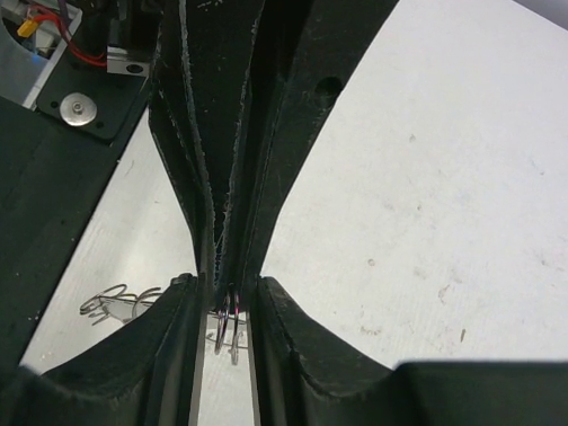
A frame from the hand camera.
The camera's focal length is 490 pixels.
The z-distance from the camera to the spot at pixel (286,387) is 9.6 cm.
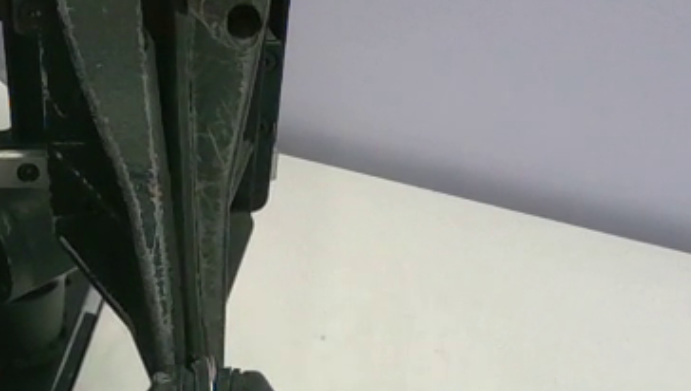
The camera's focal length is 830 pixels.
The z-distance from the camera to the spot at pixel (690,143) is 71.7 cm.
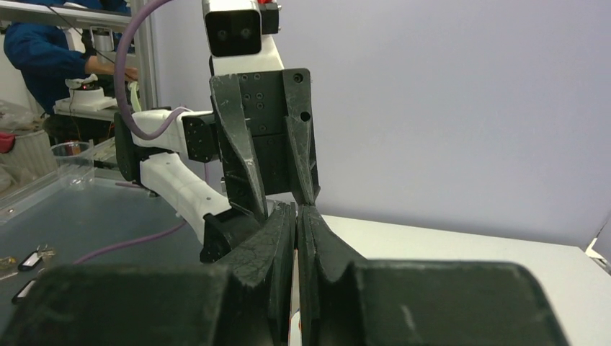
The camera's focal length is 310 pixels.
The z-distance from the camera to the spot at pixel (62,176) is 71.5 cm.
